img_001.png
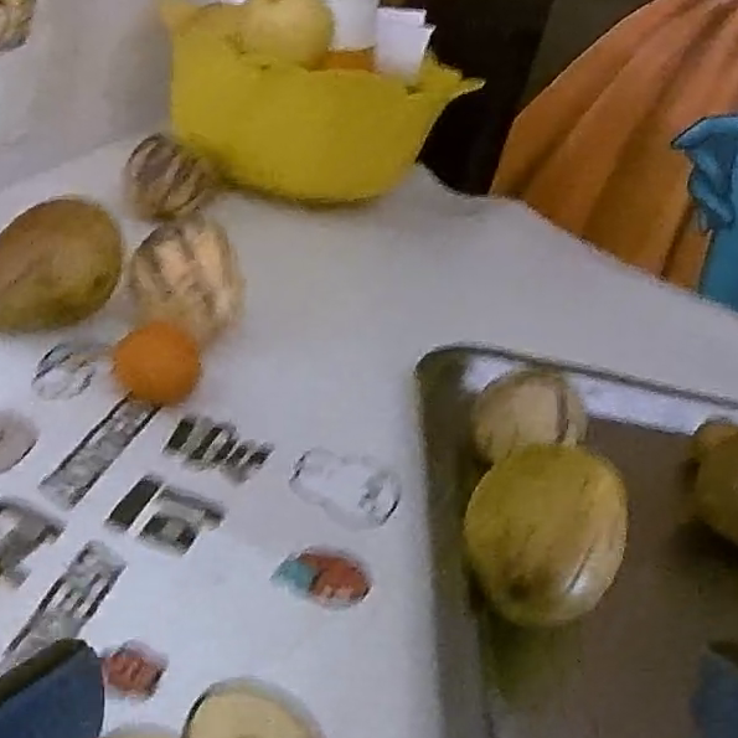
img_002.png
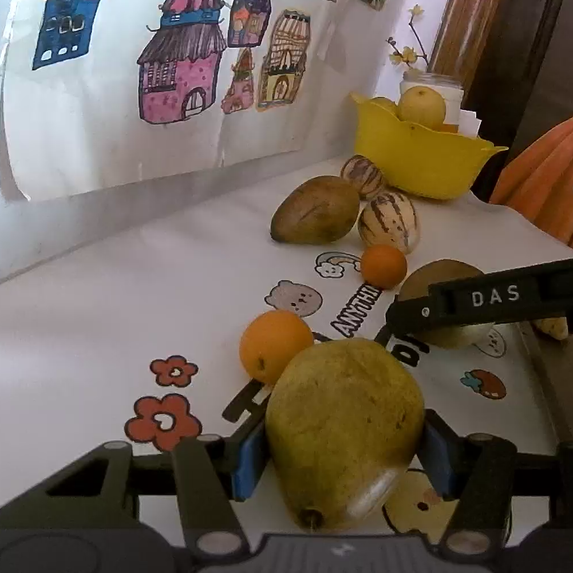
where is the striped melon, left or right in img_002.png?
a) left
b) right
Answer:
b)
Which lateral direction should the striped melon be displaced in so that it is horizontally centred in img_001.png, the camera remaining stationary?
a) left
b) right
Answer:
b)
